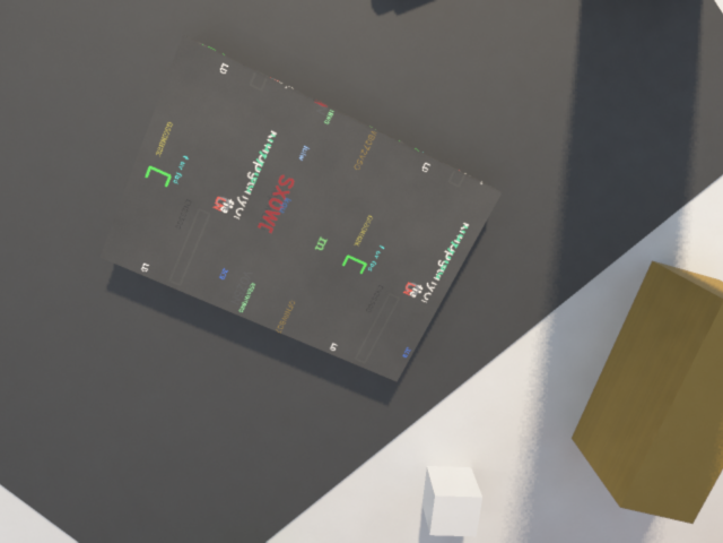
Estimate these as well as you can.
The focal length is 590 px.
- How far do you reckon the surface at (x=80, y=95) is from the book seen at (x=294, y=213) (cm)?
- Roughly 15.4 cm
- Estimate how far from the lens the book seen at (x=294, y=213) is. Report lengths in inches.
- Roughly 14.7 in
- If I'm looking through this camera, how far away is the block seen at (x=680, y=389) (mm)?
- Roughly 371 mm
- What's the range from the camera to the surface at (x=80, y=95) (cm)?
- Roughly 36.9 cm
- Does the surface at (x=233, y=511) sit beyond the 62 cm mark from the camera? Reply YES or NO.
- NO
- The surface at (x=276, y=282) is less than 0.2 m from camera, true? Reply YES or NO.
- NO
